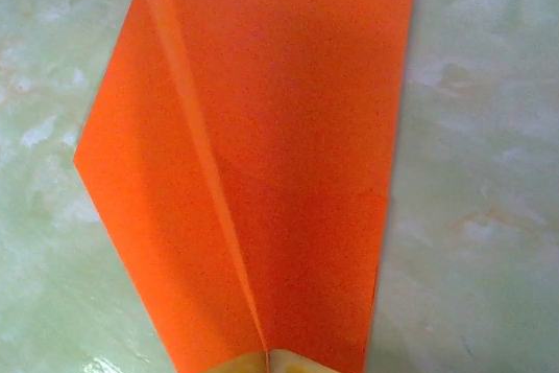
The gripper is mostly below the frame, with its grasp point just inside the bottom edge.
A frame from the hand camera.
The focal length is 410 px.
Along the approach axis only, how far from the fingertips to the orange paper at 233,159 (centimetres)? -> 4.3 cm.
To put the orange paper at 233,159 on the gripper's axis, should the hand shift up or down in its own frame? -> Up.
